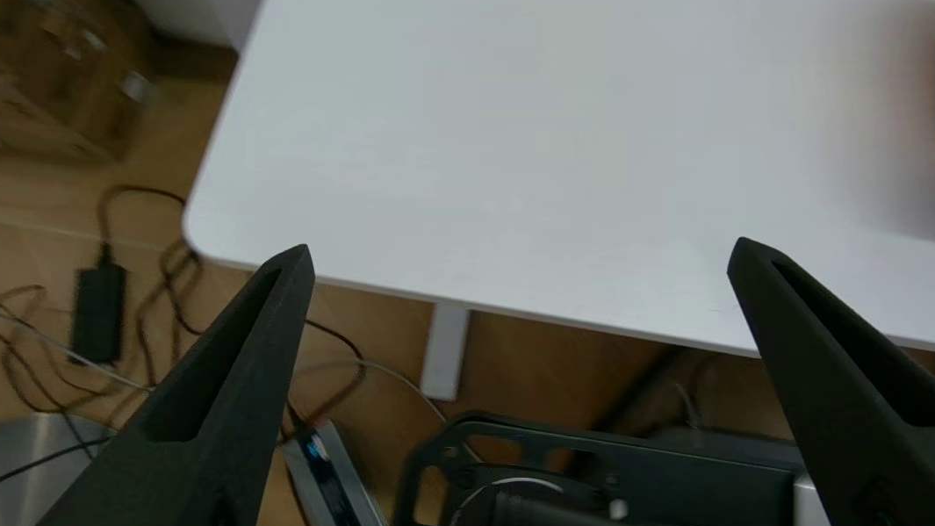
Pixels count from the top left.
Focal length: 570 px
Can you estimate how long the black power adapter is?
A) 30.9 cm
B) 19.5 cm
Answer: B
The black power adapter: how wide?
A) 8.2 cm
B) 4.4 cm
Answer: A
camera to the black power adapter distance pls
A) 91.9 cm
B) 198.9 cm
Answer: A
